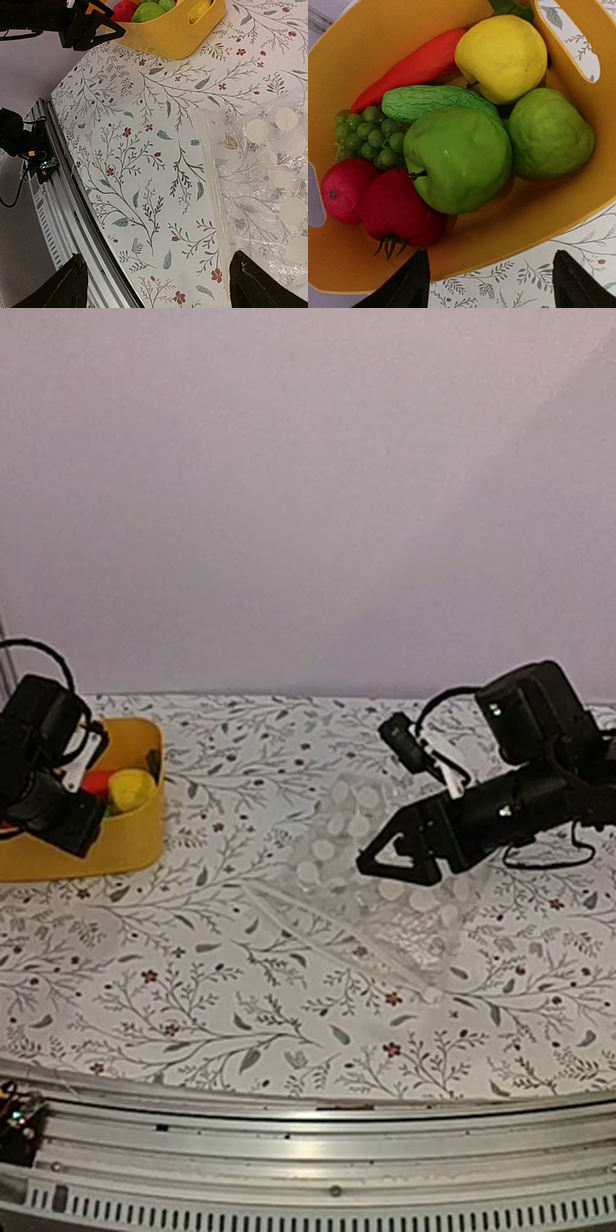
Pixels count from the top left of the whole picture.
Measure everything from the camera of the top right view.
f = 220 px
### Do you know how far the fingertips are from the toy food seen at (457, 157), in mm?
It's 59 millimetres.

